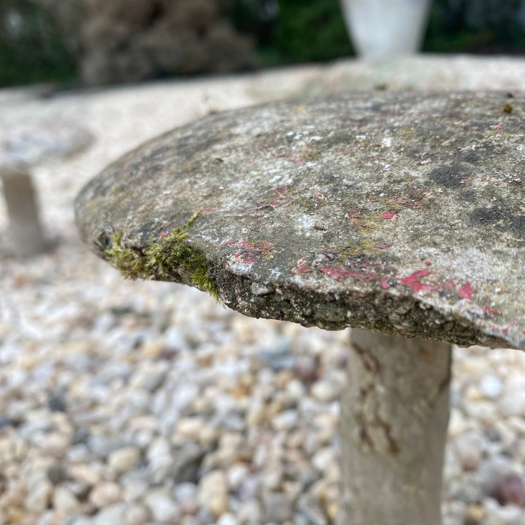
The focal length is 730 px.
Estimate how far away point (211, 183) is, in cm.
41.4
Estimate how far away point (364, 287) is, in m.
0.328
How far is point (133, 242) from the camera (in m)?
0.386
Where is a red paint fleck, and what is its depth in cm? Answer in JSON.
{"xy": [347, 273], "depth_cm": 33.4}
